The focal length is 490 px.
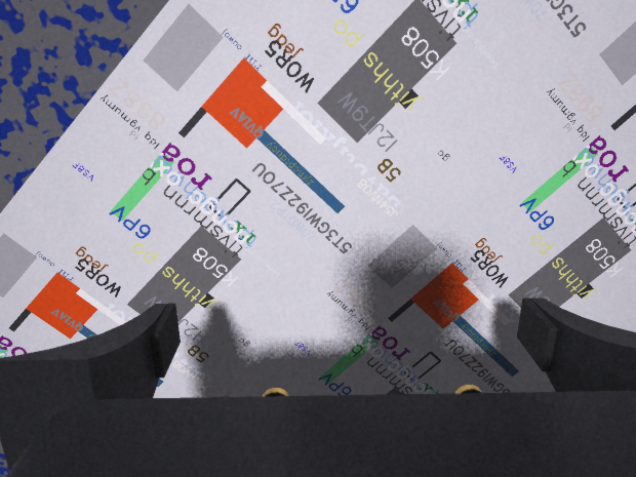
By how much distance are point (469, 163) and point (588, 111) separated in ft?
0.134

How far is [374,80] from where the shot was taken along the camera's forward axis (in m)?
0.153

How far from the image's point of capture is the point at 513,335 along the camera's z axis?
7.48 inches

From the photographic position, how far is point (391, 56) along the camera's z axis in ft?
0.496

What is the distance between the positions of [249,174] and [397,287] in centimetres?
6.8

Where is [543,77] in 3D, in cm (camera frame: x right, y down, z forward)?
(7.1, -5.1, 15.5)

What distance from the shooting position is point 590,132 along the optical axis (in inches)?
6.38

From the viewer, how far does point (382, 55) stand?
0.151 metres

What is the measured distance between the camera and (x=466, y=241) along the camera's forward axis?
0.175 meters

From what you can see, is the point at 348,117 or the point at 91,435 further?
the point at 348,117

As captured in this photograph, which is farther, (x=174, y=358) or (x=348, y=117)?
(x=174, y=358)

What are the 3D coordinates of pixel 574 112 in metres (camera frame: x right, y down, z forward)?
(0.084, -0.041, 0.159)

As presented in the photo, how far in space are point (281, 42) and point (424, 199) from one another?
0.227 feet

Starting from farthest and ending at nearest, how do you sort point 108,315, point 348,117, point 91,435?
point 108,315
point 348,117
point 91,435

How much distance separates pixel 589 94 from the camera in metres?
0.157

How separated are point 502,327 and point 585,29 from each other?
4.18 inches

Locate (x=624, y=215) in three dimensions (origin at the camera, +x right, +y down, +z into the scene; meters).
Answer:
(0.108, -0.008, 0.173)

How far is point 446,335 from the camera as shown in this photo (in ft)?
0.620

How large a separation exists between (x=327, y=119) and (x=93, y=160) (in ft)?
0.254

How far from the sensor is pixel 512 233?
0.174 meters

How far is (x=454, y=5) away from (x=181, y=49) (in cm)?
8.3

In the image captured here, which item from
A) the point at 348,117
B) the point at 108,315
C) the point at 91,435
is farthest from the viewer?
the point at 108,315

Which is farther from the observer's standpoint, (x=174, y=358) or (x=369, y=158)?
(x=174, y=358)
